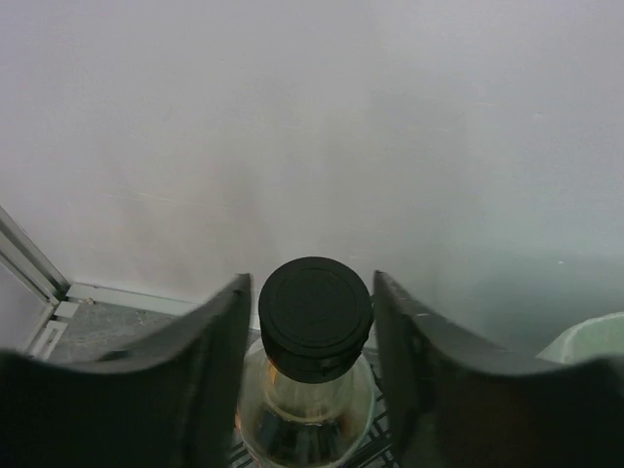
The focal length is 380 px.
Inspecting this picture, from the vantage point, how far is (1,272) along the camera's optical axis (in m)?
0.477

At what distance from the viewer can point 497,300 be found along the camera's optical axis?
1.398 ft

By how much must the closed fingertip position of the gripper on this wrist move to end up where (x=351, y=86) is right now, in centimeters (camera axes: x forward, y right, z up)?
(10.6, 2.5, 11.9)

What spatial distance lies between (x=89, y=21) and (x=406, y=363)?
0.936 ft

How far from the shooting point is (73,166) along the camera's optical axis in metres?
0.358

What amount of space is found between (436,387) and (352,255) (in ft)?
1.081

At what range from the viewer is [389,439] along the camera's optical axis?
0.427 metres

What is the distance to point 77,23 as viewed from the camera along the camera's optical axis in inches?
9.81

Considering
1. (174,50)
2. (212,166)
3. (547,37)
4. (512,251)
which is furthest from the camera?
(512,251)

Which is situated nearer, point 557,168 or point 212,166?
point 557,168

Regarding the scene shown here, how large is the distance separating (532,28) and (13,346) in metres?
0.663

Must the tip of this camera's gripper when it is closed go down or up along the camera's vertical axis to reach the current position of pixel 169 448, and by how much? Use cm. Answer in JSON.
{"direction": "down", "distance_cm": 2.0}

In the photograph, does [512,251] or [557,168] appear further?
[512,251]

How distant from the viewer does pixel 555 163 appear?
0.278 meters

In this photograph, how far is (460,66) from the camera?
235 millimetres

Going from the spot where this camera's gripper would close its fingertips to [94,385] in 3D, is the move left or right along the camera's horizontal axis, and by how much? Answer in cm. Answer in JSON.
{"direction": "left", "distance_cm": 2.4}

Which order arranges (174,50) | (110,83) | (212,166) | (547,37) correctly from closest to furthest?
1. (547,37)
2. (174,50)
3. (110,83)
4. (212,166)

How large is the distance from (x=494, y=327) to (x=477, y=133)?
0.292m

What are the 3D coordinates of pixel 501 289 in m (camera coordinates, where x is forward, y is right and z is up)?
(0.409, 0.197, -0.058)

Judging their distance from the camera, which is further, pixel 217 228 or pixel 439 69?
pixel 217 228

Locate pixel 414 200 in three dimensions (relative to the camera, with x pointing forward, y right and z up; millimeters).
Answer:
(328, 83, 30)

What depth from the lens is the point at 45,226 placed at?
0.448 m

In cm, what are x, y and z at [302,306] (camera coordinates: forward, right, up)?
(10.8, -0.4, -2.0)

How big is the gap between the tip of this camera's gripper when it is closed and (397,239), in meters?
0.237

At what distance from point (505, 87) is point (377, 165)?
0.103 meters

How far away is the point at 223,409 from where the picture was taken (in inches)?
4.20

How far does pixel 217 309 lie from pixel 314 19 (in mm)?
193
